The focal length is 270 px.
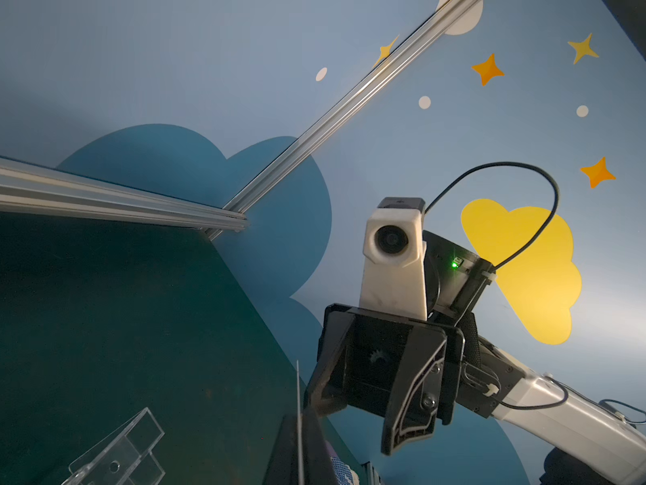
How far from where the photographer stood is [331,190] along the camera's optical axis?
695mm

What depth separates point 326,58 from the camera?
1.593 ft

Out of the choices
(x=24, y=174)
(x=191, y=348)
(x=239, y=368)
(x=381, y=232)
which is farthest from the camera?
(x=239, y=368)

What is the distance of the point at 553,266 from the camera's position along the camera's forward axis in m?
0.655

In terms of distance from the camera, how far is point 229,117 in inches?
16.73

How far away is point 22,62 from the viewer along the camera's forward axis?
19.8 cm

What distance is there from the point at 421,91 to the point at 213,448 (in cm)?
75.4

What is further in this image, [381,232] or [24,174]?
[24,174]

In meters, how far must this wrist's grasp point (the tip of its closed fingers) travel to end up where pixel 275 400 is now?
0.475

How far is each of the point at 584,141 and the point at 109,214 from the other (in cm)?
88.1

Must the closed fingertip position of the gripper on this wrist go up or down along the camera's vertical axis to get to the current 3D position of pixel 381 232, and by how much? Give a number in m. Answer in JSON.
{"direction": "up", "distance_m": 0.064}

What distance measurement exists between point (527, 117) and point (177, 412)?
83.1 centimetres

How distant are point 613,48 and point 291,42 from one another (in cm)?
66.7

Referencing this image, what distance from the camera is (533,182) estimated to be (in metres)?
0.656

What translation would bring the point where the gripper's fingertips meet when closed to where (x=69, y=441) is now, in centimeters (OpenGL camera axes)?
(-20.7, -9.8, -10.8)

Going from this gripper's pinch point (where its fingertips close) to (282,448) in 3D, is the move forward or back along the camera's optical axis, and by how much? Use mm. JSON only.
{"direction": "back", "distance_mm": 17}

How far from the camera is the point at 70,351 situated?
0.784 feet

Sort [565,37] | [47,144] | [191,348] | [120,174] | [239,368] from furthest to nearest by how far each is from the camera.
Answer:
[565,37], [239,368], [191,348], [120,174], [47,144]

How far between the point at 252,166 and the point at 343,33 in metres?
0.288

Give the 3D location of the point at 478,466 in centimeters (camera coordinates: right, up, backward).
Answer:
(39.0, -52.6, -67.7)

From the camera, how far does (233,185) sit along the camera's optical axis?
0.629m

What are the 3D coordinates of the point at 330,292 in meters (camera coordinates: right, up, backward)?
(0.015, -0.126, -0.702)

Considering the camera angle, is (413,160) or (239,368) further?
(413,160)

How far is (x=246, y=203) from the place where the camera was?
695mm

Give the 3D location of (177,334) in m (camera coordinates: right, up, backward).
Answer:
(-0.220, -0.129, -0.378)

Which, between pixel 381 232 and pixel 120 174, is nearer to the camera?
pixel 381 232

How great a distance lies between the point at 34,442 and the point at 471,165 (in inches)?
31.52
